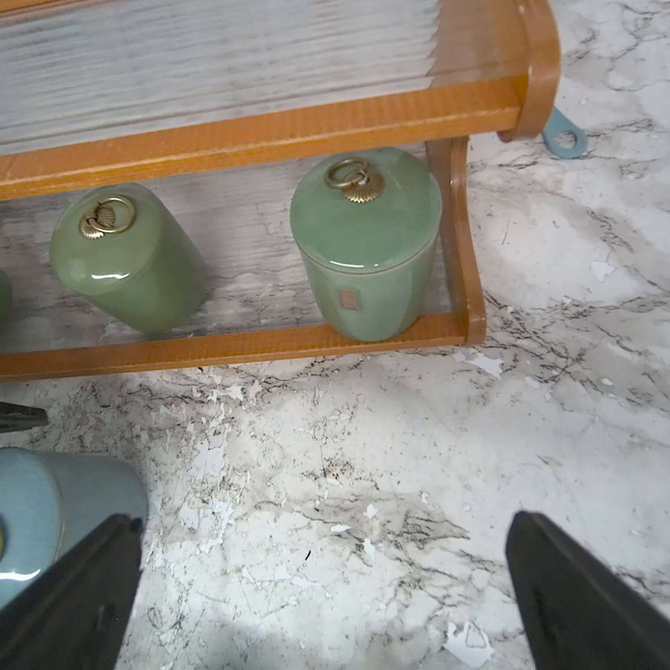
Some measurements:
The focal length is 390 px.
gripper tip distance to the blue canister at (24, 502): 0.17 m
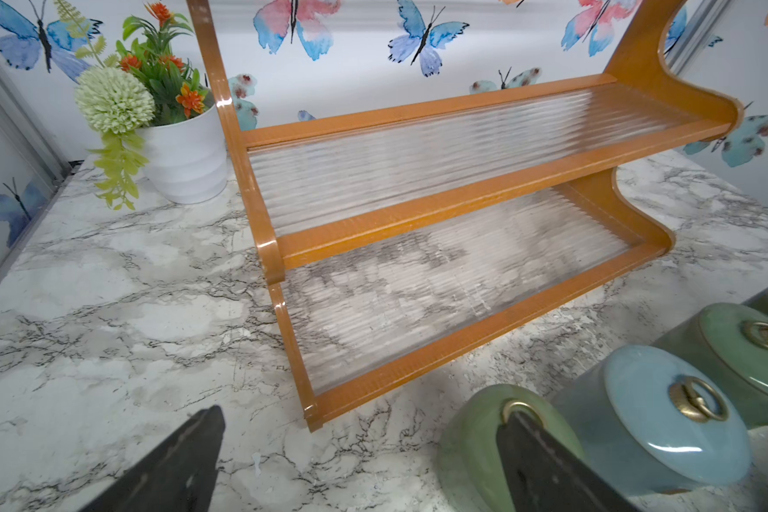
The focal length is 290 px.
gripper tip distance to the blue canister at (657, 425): 0.20 m
